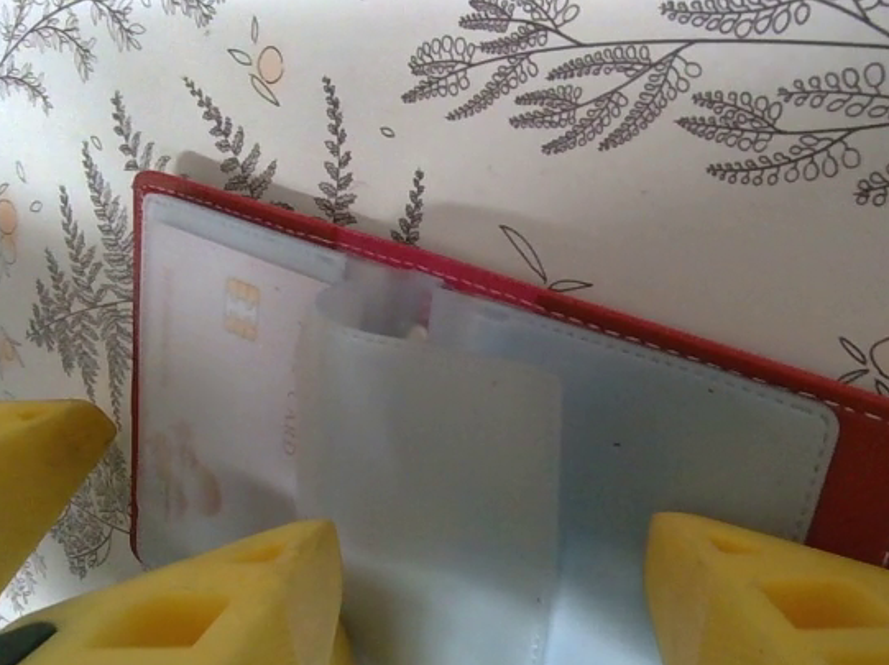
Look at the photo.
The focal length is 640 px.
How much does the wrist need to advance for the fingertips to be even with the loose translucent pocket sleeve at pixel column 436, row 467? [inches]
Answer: 0.7 in
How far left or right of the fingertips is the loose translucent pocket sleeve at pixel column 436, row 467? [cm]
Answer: left 1.0 cm
